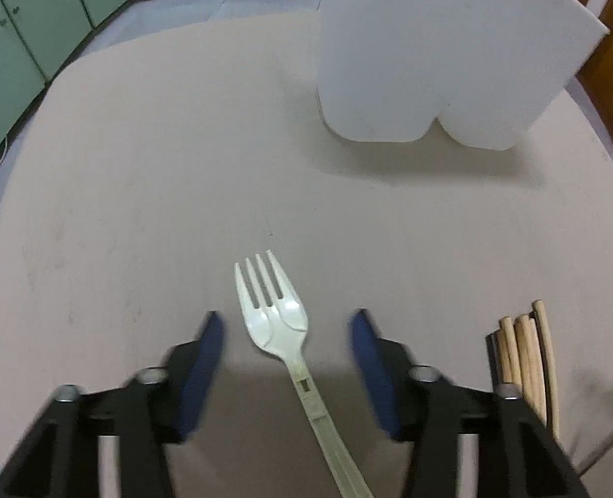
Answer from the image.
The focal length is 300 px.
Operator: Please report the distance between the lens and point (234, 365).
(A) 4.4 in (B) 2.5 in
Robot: A
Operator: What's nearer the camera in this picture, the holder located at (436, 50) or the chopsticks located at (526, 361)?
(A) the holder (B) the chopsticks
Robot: A
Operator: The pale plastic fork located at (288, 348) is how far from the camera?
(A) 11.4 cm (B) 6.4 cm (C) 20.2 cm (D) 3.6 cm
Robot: A
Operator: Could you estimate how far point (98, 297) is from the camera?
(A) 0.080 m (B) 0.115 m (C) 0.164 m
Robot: B
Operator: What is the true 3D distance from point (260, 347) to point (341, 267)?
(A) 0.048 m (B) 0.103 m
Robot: A
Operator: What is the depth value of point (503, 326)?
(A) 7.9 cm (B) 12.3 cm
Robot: B
